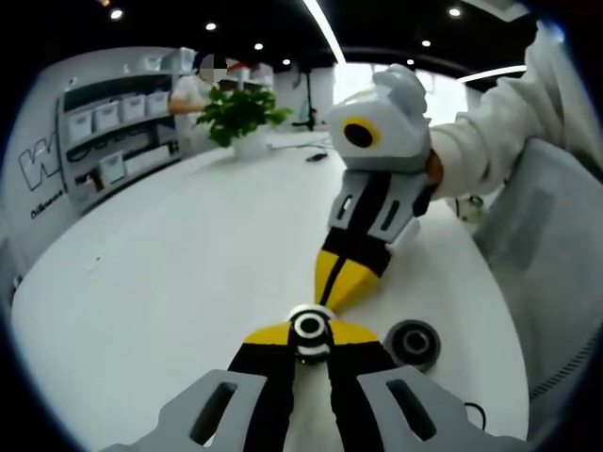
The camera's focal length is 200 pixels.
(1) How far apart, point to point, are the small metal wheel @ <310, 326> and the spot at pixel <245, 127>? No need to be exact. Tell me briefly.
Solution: My estimate is 69 centimeters.
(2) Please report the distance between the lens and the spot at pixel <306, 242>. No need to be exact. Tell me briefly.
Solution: That's 24 centimeters.
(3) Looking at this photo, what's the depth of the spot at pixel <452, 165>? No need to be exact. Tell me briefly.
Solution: About 16 centimeters.
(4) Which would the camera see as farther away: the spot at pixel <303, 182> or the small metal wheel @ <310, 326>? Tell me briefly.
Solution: The spot at pixel <303, 182>, it's more distant.
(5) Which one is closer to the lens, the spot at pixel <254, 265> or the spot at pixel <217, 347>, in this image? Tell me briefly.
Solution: Should be the spot at pixel <217, 347>.
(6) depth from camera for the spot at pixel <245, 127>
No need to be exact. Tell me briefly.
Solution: The spot at pixel <245, 127> sits about 62 centimeters away.
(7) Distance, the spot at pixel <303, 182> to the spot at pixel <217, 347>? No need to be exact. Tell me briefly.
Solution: The distance is about 37 centimeters.
